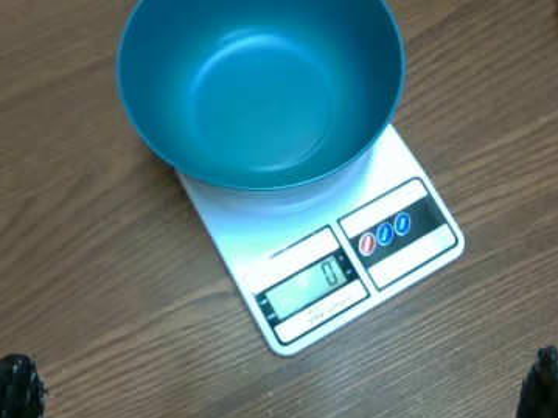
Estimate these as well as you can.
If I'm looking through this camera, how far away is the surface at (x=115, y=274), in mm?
357 millimetres
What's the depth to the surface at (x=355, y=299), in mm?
335 millimetres
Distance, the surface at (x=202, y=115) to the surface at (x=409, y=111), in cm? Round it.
16 centimetres
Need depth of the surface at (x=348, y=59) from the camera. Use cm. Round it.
35 centimetres
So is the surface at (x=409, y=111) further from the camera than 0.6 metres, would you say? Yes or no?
no
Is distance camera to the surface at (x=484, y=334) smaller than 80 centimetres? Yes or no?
yes
